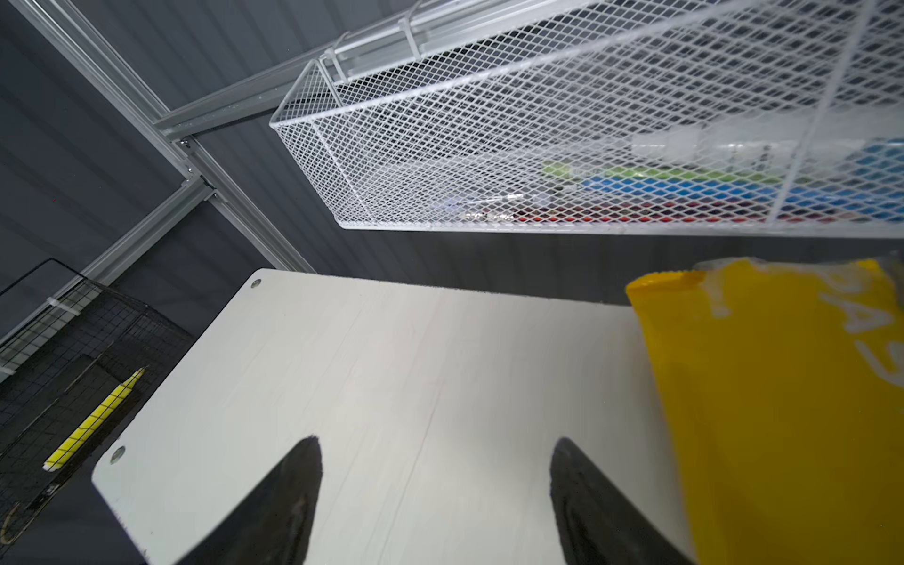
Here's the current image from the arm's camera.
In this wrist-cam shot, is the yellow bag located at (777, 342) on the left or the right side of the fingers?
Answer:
Right.
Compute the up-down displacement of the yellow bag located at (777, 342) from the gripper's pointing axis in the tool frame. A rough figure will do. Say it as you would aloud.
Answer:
Up: twenty-three millimetres.
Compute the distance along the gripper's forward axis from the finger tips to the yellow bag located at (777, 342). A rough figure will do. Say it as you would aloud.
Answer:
Twenty-four millimetres.
